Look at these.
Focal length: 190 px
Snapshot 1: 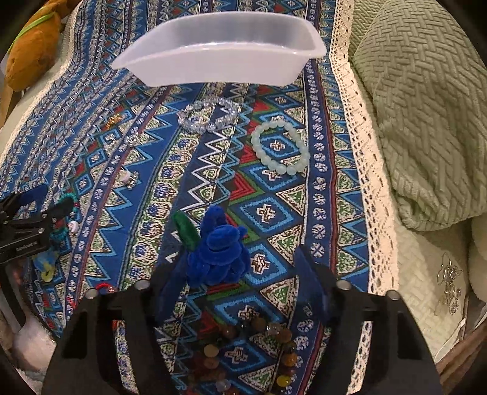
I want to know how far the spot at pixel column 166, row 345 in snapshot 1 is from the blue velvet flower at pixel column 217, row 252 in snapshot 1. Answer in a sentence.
The 3D distance between the spot at pixel column 166, row 345 in snapshot 1 and the blue velvet flower at pixel column 217, row 252 in snapshot 1 comes to 90 mm.
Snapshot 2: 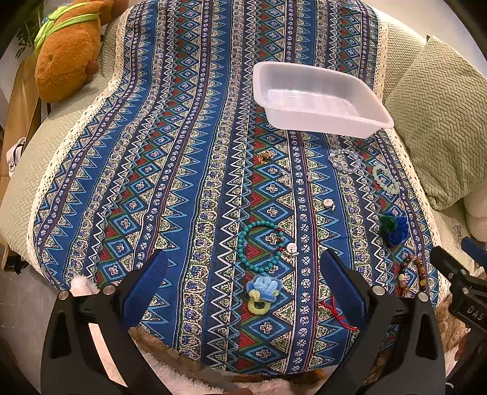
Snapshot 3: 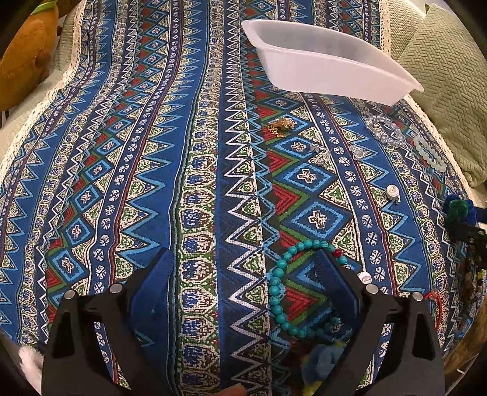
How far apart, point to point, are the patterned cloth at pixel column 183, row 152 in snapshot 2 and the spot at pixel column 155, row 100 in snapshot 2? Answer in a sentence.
Measured point to point, the patterned cloth at pixel column 183, row 152 in snapshot 2 and the spot at pixel column 155, row 100 in snapshot 2 are 218 mm apart.
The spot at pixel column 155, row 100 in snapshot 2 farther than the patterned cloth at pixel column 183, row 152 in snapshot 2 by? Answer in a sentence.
The extra depth of the spot at pixel column 155, row 100 in snapshot 2 over the patterned cloth at pixel column 183, row 152 in snapshot 2 is 79 mm.
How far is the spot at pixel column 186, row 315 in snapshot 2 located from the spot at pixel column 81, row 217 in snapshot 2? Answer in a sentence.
The spot at pixel column 81, row 217 in snapshot 2 lies at a distance from the spot at pixel column 186, row 315 in snapshot 2 of about 240 mm.
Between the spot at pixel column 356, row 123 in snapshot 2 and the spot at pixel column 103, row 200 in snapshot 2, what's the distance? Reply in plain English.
Straight-line distance, the spot at pixel column 356, row 123 in snapshot 2 to the spot at pixel column 103, row 200 in snapshot 2: 456 mm.
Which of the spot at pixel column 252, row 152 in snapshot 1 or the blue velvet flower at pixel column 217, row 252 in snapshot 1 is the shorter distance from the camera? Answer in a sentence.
Of the spot at pixel column 252, row 152 in snapshot 1 and the blue velvet flower at pixel column 217, row 252 in snapshot 1, the camera is closer to the blue velvet flower at pixel column 217, row 252 in snapshot 1.
